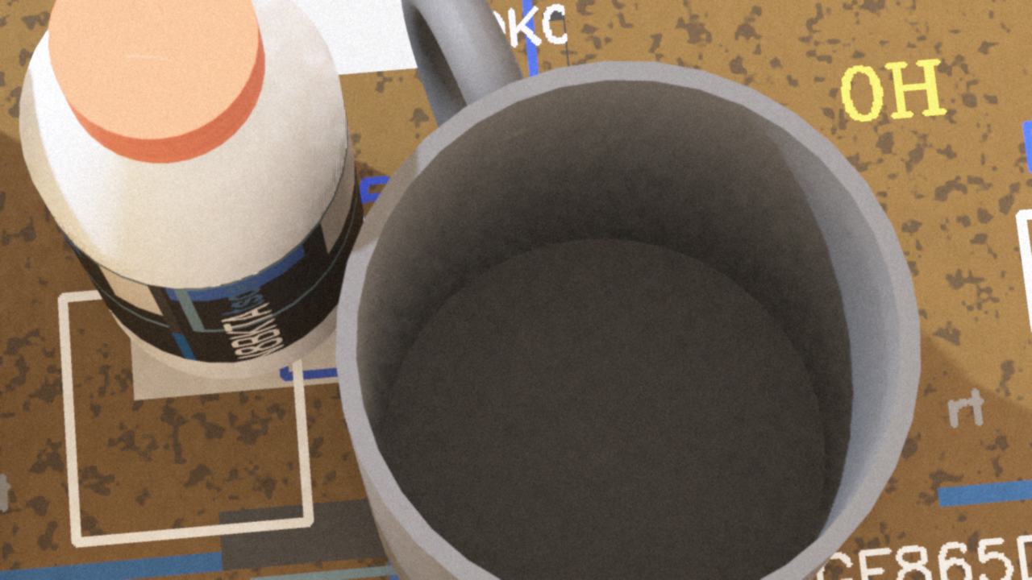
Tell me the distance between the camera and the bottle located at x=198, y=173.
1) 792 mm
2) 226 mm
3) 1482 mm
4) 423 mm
4) 423 mm
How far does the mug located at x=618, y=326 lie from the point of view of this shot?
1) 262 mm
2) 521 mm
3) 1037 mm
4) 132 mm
2) 521 mm
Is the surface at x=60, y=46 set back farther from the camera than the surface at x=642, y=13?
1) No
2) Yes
1) No
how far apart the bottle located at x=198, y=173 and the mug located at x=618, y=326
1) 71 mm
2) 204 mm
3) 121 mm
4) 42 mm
3) 121 mm
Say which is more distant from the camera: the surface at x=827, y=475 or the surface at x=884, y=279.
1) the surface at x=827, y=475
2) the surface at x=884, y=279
1) the surface at x=827, y=475
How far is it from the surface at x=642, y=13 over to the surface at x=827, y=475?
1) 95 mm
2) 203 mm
1) 95 mm
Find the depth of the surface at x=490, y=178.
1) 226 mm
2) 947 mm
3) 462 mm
3) 462 mm
